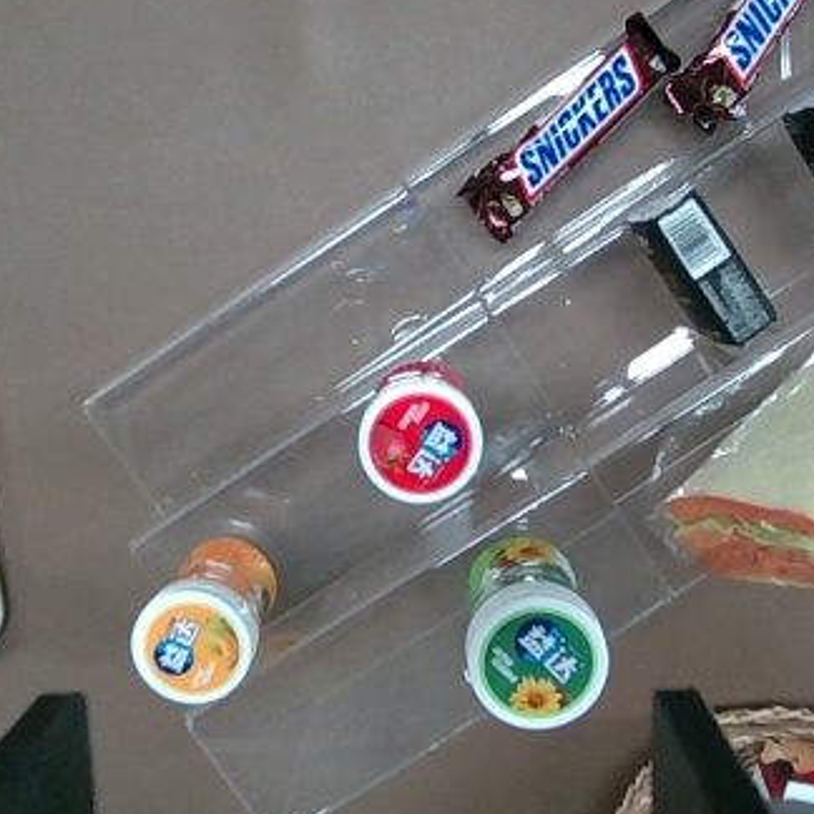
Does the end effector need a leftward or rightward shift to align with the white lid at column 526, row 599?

right

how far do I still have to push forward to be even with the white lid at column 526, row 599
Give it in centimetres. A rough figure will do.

21

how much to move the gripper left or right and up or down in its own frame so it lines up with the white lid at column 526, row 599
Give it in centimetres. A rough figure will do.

4 to the right / 6 down

